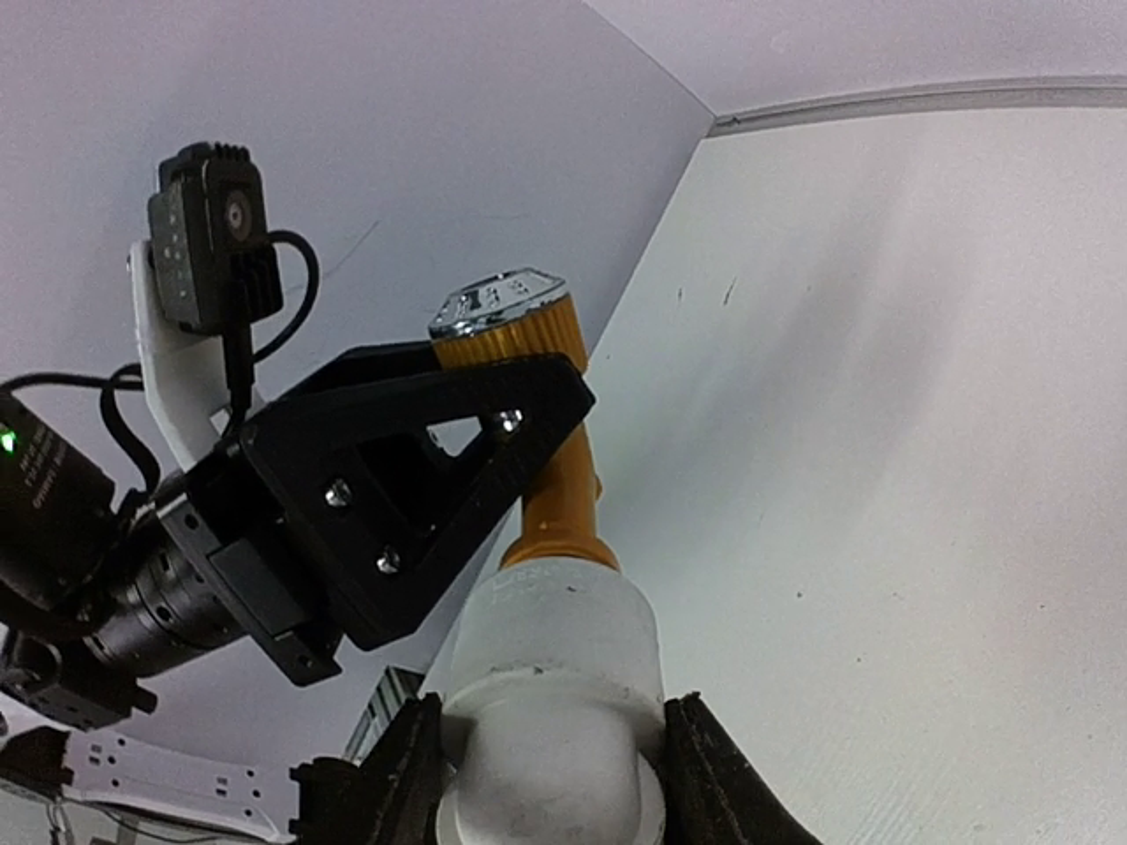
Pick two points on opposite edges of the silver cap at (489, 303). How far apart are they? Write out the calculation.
Physical size ≈ 3.5 cm
Opposite edges: (430, 325), (559, 278)
Size in the image = √((559 − 430)² + (325 − 278)²) = 137 px
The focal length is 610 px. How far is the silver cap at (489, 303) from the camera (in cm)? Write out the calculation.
Distance from the camera = focal length × physical size ÷ size in the image = 610 × 3.5 ÷ 137 = 15.6 cm
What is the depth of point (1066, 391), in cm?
23.6
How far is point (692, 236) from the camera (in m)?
0.56
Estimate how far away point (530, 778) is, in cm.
7.1
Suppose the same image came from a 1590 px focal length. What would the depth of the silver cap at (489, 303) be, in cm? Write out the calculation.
Distance from the camera = focal length × physical size ÷ size in the image = 1590 × 3.5 ÷ 137 = 40.6 cm
